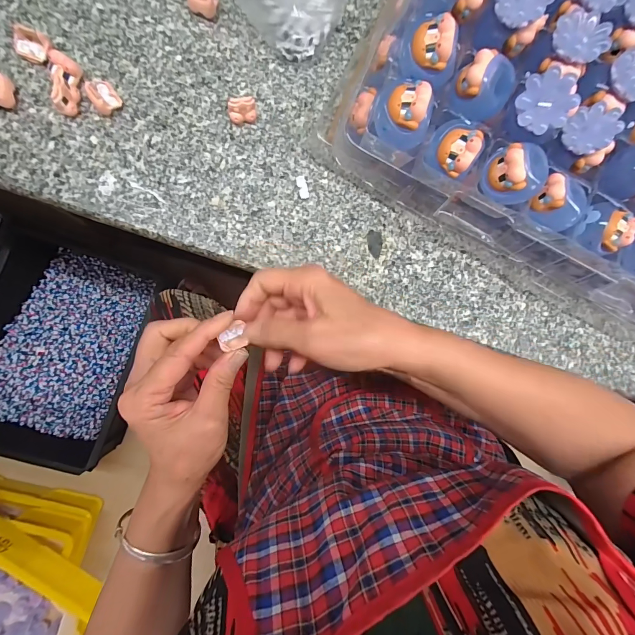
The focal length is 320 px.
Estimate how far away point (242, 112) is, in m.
0.272
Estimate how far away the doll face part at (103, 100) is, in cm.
26.4
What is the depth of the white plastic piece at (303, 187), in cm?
29.4
